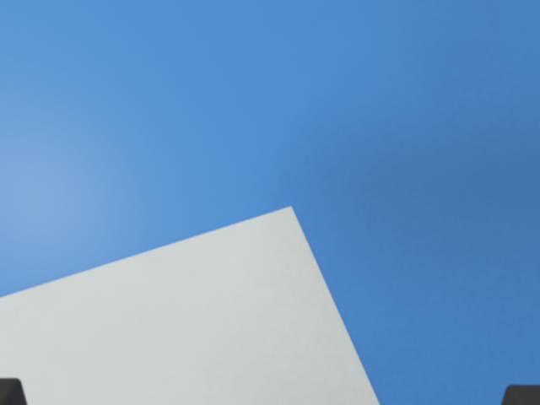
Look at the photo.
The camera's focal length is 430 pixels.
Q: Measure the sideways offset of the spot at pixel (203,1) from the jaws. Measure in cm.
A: Looks like 5.4 cm left.
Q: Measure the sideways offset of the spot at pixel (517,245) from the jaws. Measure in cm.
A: Looks like 16.8 cm right.
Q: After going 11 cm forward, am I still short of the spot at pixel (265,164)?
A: Yes.
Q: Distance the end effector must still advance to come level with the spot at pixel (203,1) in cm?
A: About 32.0 cm along the axis.
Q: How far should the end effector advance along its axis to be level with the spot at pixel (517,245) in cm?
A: 18.1 cm in the pointing direction.
